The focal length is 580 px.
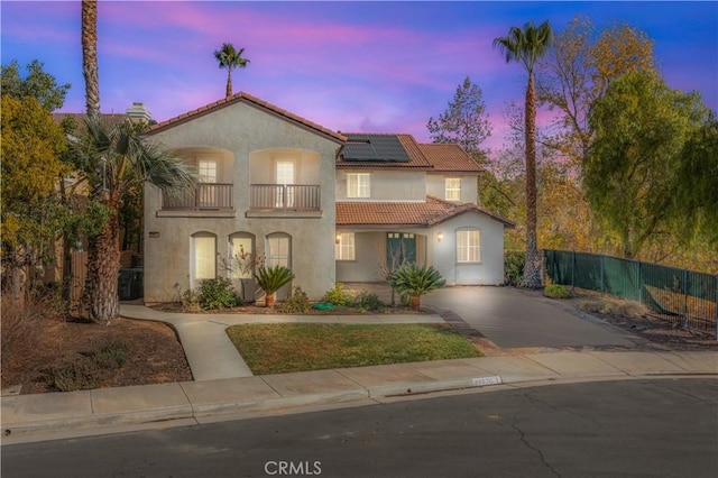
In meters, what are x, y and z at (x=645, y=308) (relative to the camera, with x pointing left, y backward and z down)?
(-9.29, -18.67, 2.24)

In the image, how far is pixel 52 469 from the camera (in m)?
6.34

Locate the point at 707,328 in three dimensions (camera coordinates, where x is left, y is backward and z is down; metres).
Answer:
(-9.70, -16.03, 2.48)

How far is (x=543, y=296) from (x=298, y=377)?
47.8ft

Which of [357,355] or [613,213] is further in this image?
[613,213]

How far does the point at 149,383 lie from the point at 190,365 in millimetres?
1337

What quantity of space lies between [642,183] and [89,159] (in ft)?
59.3

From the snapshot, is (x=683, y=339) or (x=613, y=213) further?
(x=613, y=213)

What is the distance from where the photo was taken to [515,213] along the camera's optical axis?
148 feet

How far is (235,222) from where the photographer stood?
19.6m

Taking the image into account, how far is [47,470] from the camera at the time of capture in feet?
20.6

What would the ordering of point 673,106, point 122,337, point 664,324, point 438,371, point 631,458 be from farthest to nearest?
1. point 673,106
2. point 664,324
3. point 122,337
4. point 438,371
5. point 631,458

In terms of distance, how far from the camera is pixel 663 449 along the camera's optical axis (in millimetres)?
7000

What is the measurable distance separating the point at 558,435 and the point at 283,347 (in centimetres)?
677

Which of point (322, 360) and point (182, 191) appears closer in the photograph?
point (322, 360)

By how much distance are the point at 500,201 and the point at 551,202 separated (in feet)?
47.3

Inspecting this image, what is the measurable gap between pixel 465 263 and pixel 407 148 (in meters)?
6.95

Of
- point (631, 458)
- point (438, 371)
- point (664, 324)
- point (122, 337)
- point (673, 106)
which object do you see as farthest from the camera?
point (673, 106)

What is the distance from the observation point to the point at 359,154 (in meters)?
27.4

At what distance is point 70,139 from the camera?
15227 mm

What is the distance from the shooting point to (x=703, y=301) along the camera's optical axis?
52.2 feet

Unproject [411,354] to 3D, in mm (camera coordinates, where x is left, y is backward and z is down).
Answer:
(-1120, -12367, 2469)

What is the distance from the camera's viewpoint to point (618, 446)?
7.11 metres
